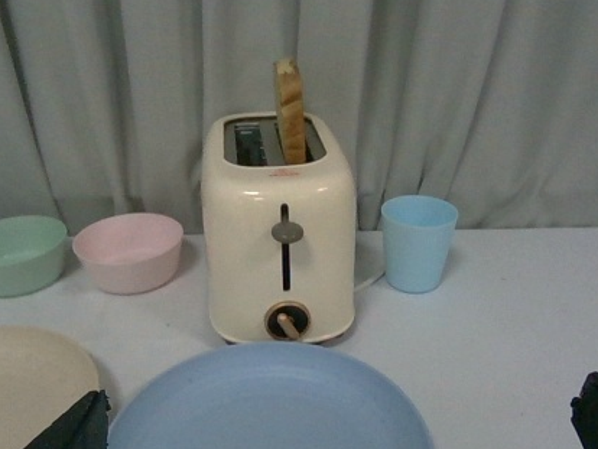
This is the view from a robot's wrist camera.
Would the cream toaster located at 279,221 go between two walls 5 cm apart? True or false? false
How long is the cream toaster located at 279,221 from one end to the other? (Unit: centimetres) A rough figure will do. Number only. 20
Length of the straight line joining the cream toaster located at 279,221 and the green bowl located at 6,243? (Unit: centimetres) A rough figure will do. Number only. 39
